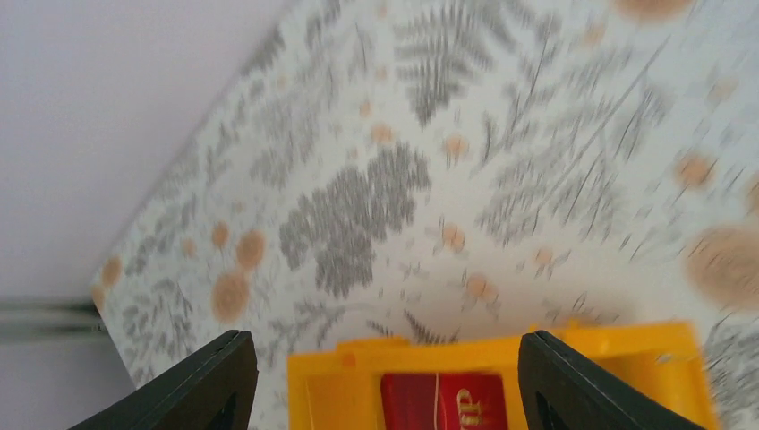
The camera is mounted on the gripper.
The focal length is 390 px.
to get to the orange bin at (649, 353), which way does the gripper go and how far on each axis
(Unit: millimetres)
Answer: right by 107, down by 46 and forward by 48
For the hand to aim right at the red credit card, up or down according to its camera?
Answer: down
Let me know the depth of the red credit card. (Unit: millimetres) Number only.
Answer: 209
